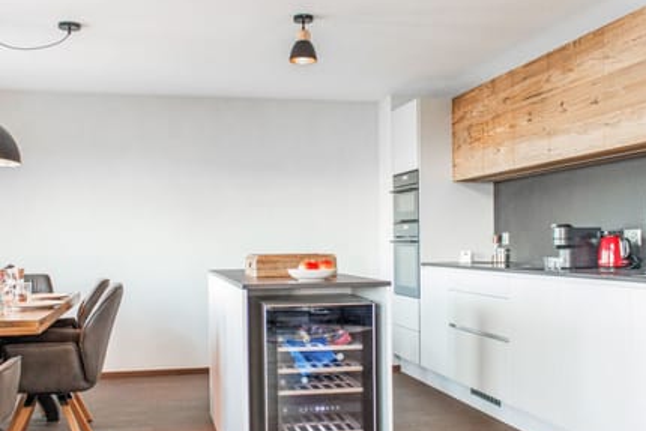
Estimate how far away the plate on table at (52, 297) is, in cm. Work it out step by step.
Edges: (31, 297), (70, 296)
Actual size ≈ 24.1 cm
Size in pixels = √((70 - 31)² + (297 - 296)²) = 39 px
Focal length ≈ 780 px
Distance = focal length · actual size / size in pixels = 780 · 24.1 / 39 = 482.0 cm
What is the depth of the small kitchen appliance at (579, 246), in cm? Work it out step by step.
Edges: (551, 233), (602, 233)
Actual size ≈ 28.0 cm
Size in pixels = 602 - 551 = 51 px
Distance = focal length · actual size / size in pixels = 780 · 28.0 / 51 = 428.2 cm
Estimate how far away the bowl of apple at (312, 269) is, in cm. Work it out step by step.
Edges: (288, 273), (336, 267)
Actual size ≈ 22.1 cm
Size in pixels = √((336 - 288)² + (273 - 267)²) = 48 px
Distance = focal length · actual size / size in pixels = 780 · 22.1 / 48 = 359.1 cm
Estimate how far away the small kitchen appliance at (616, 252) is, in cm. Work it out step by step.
Edges: (614, 232), (614, 269)
Actual size ≈ 20.1 cm
Size in pixels = 269 - 232 = 37 px
Distance = focal length · actual size / size in pixels = 780 · 20.1 / 37 = 423.7 cm
